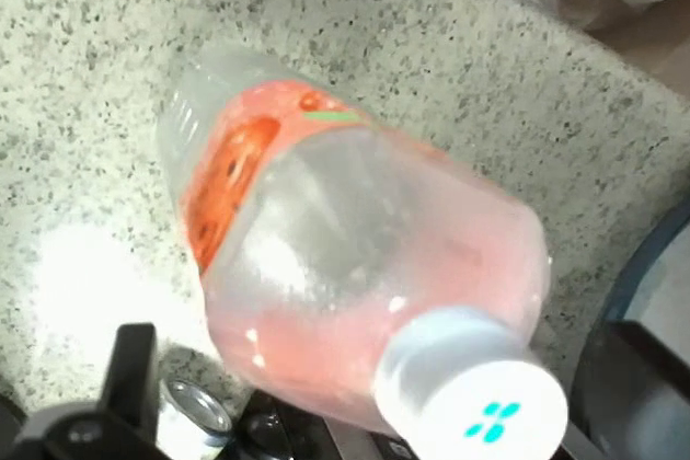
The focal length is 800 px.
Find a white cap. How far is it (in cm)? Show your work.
Position in the image: (471, 399)
Endpoints: (413, 448), (528, 349)
Size in pixels = sqrt((528 - 413)^2 + (448 - 349)^2) = 152 px
Actual size ≈ 3.2 cm
Depth = focal length * actual size / size in pixels = 800 * 3.2 / 152 = 16.8 cm
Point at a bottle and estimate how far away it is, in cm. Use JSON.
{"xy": [374, 265], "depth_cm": 18.7}
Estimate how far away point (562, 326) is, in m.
0.520
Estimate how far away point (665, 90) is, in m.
0.475
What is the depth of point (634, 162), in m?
0.487
